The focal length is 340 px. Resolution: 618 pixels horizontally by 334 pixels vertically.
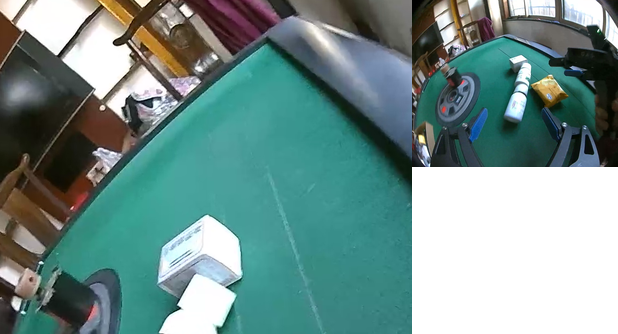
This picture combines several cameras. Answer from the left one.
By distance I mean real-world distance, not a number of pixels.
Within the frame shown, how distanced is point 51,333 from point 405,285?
1.628 feet

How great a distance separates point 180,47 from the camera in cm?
123.7

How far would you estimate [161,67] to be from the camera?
2.176 meters

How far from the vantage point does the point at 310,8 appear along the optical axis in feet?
5.357

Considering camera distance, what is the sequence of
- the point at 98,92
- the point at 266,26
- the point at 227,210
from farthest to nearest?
the point at 98,92
the point at 266,26
the point at 227,210

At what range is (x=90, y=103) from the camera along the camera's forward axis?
2286 millimetres

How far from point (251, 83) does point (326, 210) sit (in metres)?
0.300

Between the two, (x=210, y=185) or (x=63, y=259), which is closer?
(x=210, y=185)

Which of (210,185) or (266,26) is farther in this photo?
(266,26)

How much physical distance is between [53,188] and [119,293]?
2.499 meters

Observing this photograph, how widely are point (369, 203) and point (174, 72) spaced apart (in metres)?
2.120

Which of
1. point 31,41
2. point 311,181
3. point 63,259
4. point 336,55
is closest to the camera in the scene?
point 311,181

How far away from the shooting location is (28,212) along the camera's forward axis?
4.022 ft

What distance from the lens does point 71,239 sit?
665 mm

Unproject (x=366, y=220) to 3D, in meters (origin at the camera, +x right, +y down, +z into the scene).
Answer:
(0.088, 0.027, 0.169)

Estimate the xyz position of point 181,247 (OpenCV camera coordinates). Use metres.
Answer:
(-0.017, 0.052, 0.218)

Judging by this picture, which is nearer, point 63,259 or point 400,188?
point 400,188

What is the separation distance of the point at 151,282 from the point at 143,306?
0.025m

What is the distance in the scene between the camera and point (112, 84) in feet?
7.389

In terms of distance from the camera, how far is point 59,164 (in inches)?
96.86

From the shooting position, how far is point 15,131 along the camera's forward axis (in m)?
2.201

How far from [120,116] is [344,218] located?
7.616 feet

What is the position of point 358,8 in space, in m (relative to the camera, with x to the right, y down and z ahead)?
(0.762, -0.934, 1.595)
